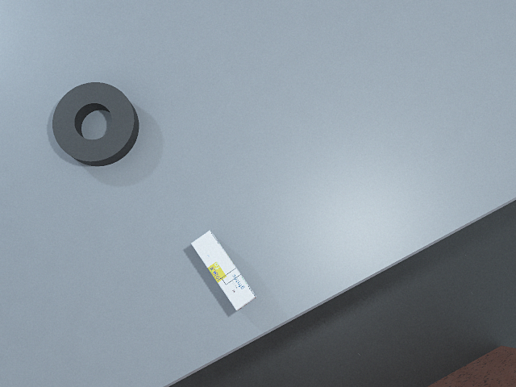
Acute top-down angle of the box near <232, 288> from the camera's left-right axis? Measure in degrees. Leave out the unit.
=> 55
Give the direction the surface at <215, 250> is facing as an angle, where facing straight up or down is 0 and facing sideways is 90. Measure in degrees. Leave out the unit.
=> 0
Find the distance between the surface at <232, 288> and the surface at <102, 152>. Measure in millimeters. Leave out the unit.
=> 157
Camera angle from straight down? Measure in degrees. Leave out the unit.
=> 10
